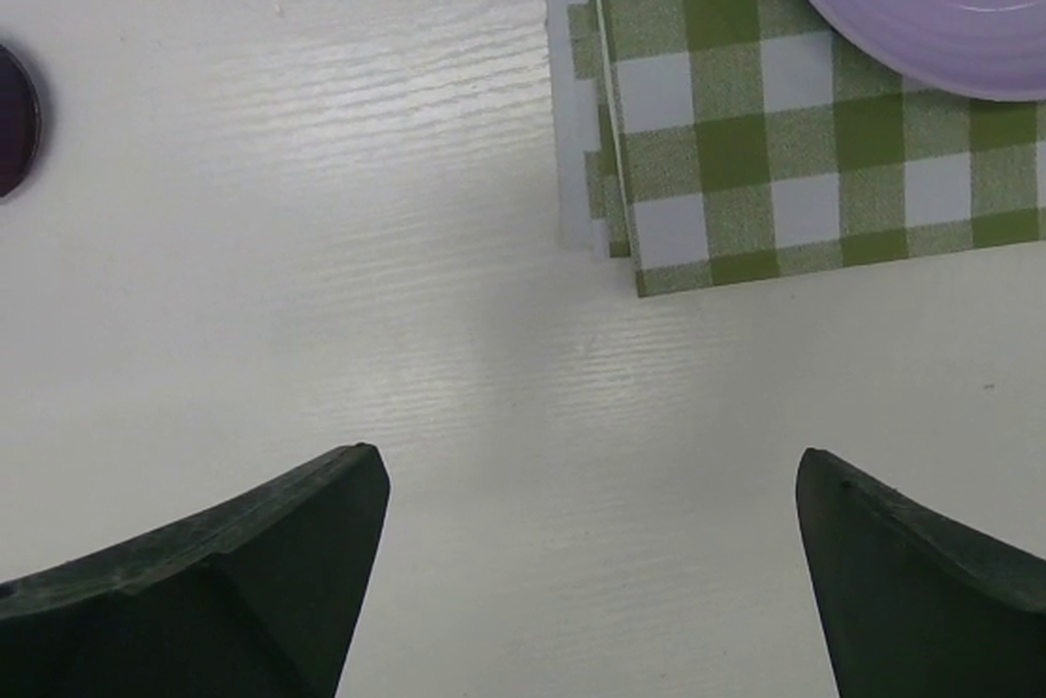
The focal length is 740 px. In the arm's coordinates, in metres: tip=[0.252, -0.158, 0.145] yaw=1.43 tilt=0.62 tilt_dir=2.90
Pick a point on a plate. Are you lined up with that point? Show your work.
Plate: pixel (984, 8)
Where the gripper would land, going straight down: (578, 323)
Error right in the image: about 0.139 m
Error up in the image: about 0.111 m
Image right, in the arm's axes = (cos(yaw), sin(yaw)) = (cos(1.43), sin(1.43)) = (0.140, 0.990)
Image up, in the arm's axes = (-sin(yaw), cos(yaw)) = (-0.990, 0.140)
Move = error right * image right + error up * image up = 0.139 * (0.140, 0.990) + 0.111 * (-0.990, 0.140) = (-0.090, 0.153) m
Target = tip + move = (0.252, -0.158) + (-0.090, 0.153) = (0.162, -0.005) m
Length of the move = sqrt((-0.090)^2 + 0.153^2) = 0.178 m
Lined up (within 0.02 m)? 0.178 >= 0.02, so no
